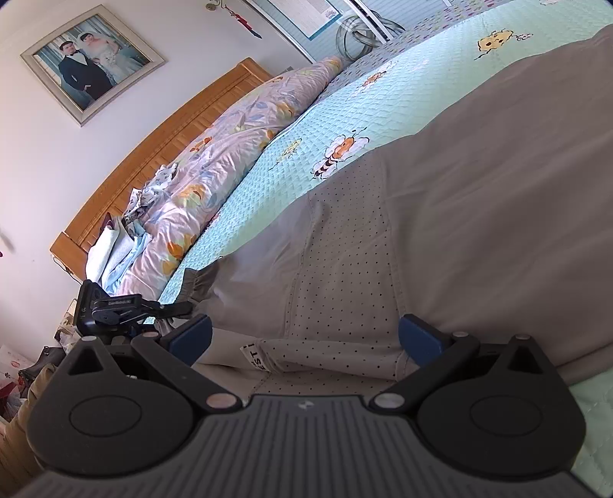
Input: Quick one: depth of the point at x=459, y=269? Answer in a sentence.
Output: The point at x=459, y=269 lies at roughly 5.5 in from the camera.
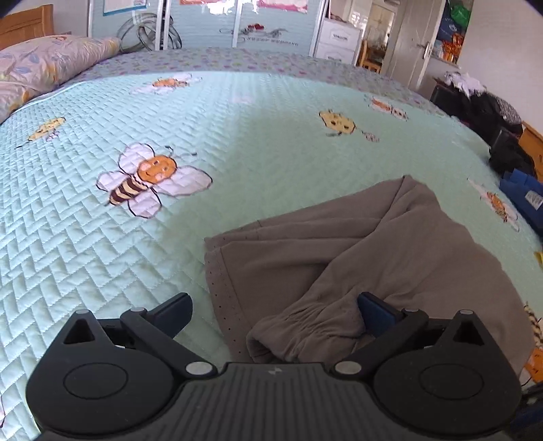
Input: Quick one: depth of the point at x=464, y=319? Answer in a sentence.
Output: The point at x=464, y=319 lies at roughly 2.7 in from the camera.
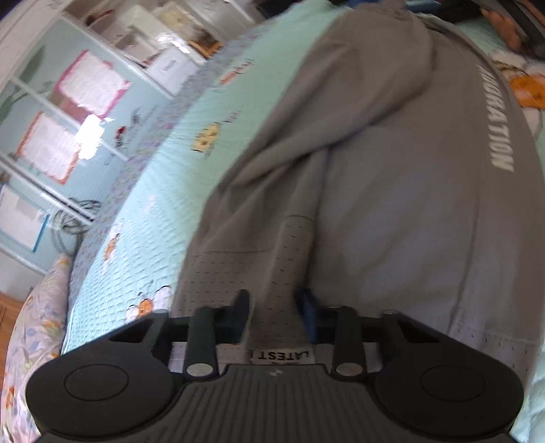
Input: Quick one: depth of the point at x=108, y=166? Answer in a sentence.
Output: The point at x=108, y=166 lies at roughly 74.2 in from the camera.
